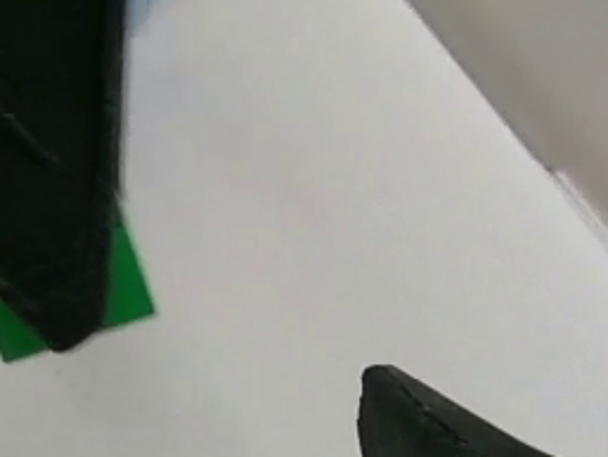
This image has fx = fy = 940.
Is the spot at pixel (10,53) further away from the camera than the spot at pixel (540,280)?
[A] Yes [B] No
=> [B] No
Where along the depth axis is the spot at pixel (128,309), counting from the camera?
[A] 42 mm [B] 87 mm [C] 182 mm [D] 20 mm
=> [C] 182 mm
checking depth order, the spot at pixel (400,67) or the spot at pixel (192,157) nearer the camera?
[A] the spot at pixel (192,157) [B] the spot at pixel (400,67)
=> [A] the spot at pixel (192,157)
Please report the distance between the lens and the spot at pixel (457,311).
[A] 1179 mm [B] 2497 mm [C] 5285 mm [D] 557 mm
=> [D] 557 mm
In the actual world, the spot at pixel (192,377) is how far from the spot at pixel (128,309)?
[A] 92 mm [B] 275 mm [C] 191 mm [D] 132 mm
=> [B] 275 mm
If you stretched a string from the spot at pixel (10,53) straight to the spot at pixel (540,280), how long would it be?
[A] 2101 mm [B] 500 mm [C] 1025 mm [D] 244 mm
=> [B] 500 mm
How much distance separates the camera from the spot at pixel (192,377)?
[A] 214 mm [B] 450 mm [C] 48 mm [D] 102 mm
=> [B] 450 mm
